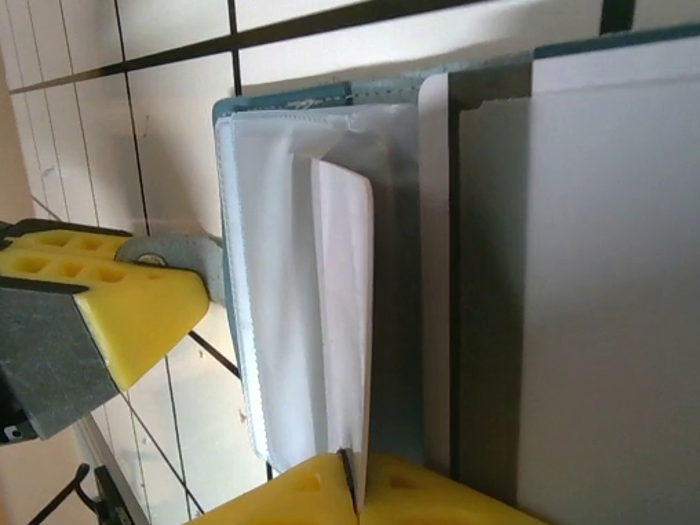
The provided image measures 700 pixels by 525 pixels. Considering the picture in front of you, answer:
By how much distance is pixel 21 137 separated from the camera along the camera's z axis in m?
0.53

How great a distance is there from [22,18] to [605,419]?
451 mm

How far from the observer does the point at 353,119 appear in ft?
0.31

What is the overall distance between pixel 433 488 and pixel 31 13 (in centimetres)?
40.3

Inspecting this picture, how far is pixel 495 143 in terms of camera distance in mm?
77

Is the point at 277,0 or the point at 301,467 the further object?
the point at 277,0

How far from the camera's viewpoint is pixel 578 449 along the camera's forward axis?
74 millimetres

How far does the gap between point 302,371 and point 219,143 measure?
0.06m

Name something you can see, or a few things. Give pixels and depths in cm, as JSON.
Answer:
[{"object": "thin pale credit card", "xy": [345, 321], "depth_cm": 8.1}]

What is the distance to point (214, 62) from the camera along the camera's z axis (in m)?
0.15

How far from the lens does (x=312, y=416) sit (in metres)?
0.12

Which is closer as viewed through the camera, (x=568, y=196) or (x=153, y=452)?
(x=568, y=196)

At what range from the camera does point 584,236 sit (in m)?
0.07

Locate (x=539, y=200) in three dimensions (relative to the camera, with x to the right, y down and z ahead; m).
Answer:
(0.025, -0.008, 0.072)

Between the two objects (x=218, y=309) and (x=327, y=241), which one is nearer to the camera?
(x=327, y=241)

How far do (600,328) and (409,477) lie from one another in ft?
0.11

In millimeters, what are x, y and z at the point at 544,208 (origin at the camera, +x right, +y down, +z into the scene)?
(26, -7, 72)

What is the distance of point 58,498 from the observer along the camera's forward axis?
460mm
